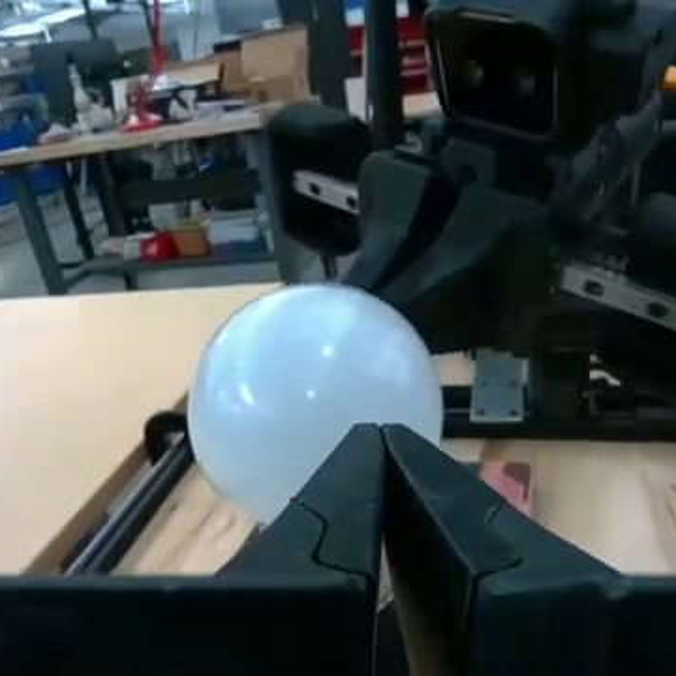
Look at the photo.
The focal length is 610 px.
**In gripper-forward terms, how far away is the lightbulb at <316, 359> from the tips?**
Along the tool axis, the lightbulb at <316, 359> sits beyond the tool tip by 2.0 cm.

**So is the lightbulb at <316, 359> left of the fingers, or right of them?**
To reach the lightbulb at <316, 359>, the hand has to go left.

